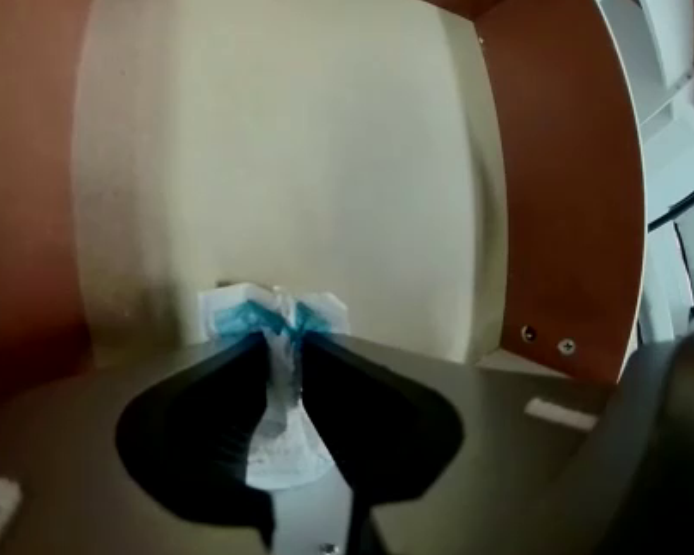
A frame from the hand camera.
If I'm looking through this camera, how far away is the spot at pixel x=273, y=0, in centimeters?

7.9 centimeters.

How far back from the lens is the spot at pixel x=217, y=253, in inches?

3.9 inches.

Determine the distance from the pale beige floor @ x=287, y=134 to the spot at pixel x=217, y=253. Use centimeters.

6.2 centimeters.

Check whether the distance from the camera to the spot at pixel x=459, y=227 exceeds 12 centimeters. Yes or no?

Yes.

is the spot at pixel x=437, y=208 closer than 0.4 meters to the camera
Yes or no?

Yes.

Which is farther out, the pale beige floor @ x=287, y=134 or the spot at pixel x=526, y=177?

The spot at pixel x=526, y=177.

